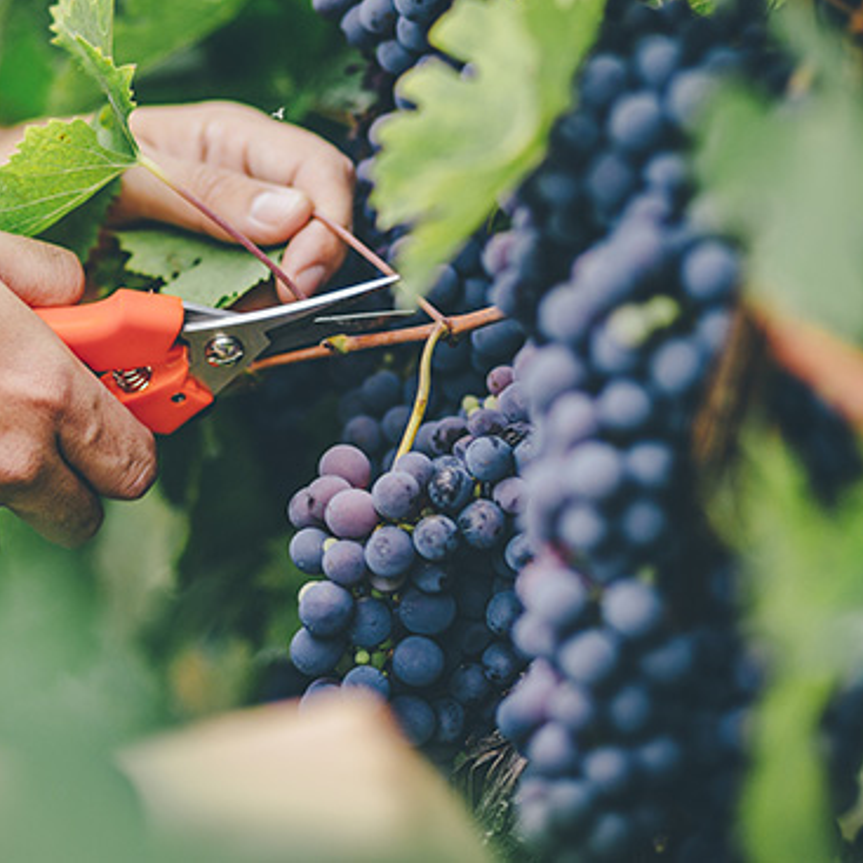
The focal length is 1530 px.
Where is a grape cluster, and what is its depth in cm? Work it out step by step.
Position in the image: (415, 567)
Endpoints: (405, 732), (499, 365)
Size in the image = √((499 - 405)² + (732 - 365)²) = 379 px
Real size ≈ 10.7 cm
Distance = focal length × real size / size in the image = 1530 × 10.7 / 379 = 43.2 cm
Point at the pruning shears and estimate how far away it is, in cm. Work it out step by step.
Position in the image: (191, 342)
Endpoints: (78, 356), (393, 313)
Size in the image = √((393 - 78)² + (356 - 313)²) = 318 px
Real size ≈ 10.2 cm
Distance = focal length × real size / size in the image = 1530 × 10.2 / 318 = 49.1 cm
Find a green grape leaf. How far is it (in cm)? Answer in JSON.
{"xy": [487, 104], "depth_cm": 34.3}
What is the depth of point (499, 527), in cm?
42.3
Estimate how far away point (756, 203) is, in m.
0.312
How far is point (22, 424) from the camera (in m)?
0.493
